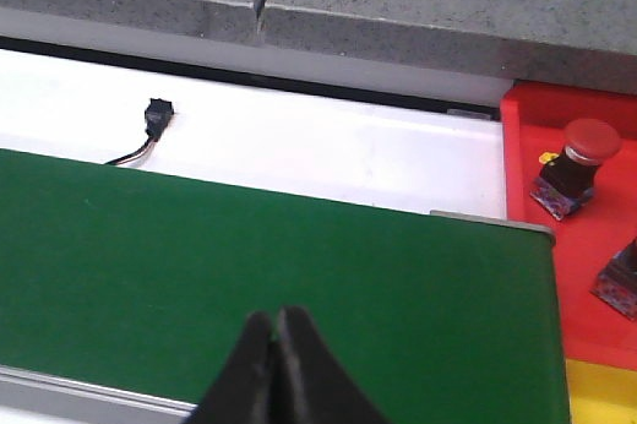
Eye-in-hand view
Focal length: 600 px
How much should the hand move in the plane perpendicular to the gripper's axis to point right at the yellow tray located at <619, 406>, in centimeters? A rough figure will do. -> 21 centimeters to the right; 19 centimeters down.
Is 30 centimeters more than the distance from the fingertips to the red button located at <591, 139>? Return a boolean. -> False
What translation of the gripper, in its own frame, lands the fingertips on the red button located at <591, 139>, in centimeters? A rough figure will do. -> 22 centimeters to the right; 4 centimeters down; 31 centimeters forward.
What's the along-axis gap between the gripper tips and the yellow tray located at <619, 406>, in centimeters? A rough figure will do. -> Around 21 centimeters.
